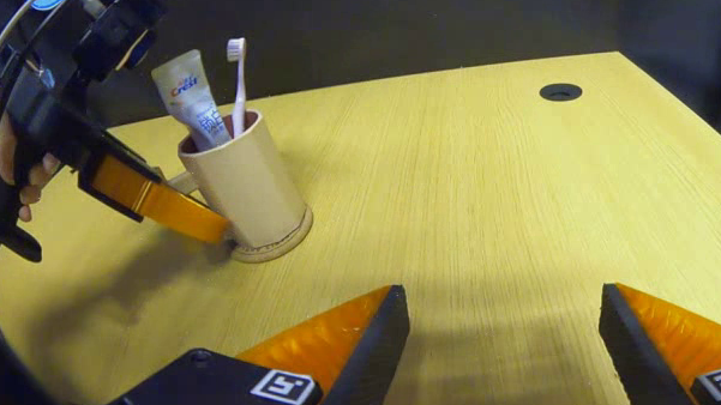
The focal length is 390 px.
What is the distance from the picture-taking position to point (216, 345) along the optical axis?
10.05 inches

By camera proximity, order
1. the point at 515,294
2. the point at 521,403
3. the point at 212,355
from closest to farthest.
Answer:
the point at 212,355
the point at 521,403
the point at 515,294

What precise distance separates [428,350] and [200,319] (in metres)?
0.180

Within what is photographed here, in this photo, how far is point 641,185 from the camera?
0.248 metres

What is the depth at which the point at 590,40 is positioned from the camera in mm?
440

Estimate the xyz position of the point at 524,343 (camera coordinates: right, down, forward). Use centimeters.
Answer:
(8.5, 9.7, 19.5)

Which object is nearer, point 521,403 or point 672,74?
point 521,403

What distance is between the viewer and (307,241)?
0.321 metres

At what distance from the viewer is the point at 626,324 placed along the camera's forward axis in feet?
0.329

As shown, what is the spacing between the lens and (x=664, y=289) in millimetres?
178

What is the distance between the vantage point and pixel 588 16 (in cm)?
40.9

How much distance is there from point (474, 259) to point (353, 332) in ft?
0.502

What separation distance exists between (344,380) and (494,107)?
39.4cm

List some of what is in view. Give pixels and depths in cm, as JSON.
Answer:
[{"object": "wooden desktop", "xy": [496, 188], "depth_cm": 30.5}, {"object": "round coaster", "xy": [282, 248], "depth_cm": 31.5}, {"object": "cup", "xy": [251, 188], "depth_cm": 28.4}]

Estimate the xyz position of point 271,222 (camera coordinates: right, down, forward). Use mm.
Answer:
(-73, 20, 310)

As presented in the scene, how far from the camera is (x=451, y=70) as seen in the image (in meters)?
0.528

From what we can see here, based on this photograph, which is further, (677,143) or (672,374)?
(677,143)

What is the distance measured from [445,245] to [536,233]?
2.63 inches
